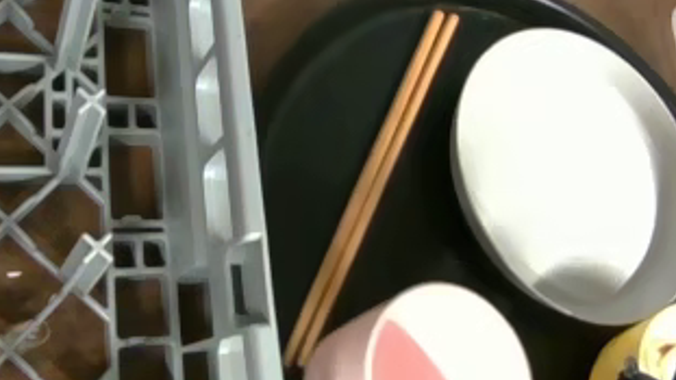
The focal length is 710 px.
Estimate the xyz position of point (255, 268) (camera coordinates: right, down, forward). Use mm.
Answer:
(-30, 28, 251)

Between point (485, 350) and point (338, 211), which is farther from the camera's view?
point (338, 211)

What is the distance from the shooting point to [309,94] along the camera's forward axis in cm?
39.2

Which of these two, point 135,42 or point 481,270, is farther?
point 481,270

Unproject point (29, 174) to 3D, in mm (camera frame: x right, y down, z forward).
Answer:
(-137, -7, 300)

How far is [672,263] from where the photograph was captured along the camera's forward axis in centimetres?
46.2

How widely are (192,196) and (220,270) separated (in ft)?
0.130

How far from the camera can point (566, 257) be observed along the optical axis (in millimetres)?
441

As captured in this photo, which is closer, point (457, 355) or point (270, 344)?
point (270, 344)

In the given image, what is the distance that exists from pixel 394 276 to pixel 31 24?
0.736 ft

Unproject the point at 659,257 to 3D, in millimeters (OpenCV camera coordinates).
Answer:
(201, 42, 467)

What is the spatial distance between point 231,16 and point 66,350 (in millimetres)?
160

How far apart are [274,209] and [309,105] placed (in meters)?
0.065

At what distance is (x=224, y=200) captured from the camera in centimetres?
28.4

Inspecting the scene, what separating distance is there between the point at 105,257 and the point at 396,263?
192 millimetres

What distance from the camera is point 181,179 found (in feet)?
1.017

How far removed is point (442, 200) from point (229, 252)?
18.6 centimetres

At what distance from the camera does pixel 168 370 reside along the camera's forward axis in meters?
0.308

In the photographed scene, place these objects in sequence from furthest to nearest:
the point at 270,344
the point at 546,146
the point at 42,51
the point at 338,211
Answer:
the point at 546,146 > the point at 338,211 > the point at 42,51 > the point at 270,344

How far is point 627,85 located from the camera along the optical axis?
49.1cm

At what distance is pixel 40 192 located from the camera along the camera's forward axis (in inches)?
11.74

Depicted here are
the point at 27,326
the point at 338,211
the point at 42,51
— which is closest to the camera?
the point at 27,326

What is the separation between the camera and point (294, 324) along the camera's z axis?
1.152ft
